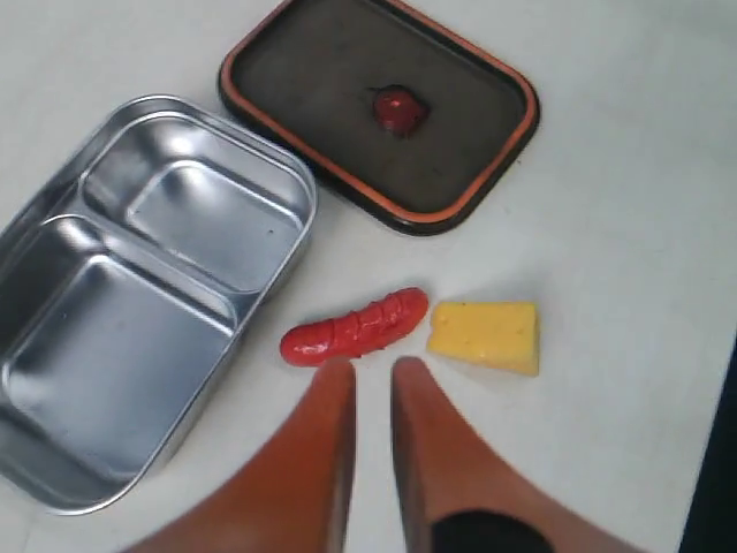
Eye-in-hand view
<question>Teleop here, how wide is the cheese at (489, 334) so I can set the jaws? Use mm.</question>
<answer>around 36 mm</answer>
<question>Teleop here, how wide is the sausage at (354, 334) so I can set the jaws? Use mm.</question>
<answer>around 26 mm</answer>
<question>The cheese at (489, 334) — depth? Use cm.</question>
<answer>around 33.0 cm</answer>
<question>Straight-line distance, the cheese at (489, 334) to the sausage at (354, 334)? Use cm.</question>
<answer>around 7.9 cm</answer>
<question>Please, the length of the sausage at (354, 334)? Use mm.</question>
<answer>around 93 mm</answer>
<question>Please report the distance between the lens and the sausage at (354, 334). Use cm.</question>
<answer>around 33.5 cm</answer>
